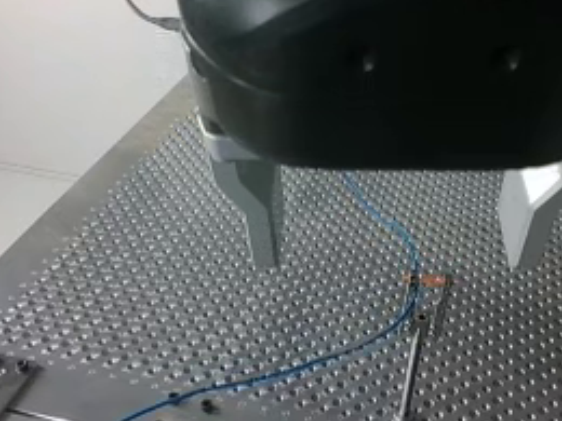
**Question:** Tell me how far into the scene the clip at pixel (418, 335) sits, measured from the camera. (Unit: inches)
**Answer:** 20.2 in.

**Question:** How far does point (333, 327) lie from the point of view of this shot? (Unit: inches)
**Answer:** 25.6 in.

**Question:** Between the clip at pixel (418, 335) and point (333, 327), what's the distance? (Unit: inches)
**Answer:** 5.9 in.

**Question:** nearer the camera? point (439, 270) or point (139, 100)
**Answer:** Point (439, 270).

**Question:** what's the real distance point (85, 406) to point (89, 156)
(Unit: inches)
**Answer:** 59.2 in.

